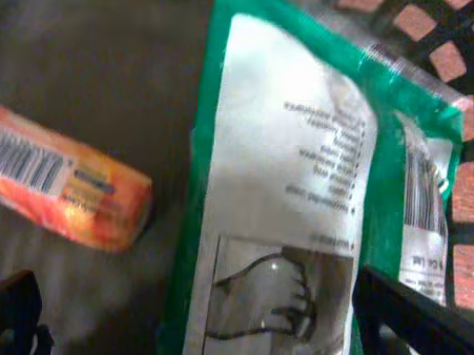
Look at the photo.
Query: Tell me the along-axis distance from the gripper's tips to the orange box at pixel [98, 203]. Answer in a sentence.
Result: Projected onto the approach axis, the distance from the fingertips to the orange box at pixel [98, 203] comes to 29 millimeters.
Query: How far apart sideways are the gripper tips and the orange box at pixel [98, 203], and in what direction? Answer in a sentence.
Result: Measured sideways from the fingers, the position of the orange box at pixel [98, 203] is 34 millimeters to the left.
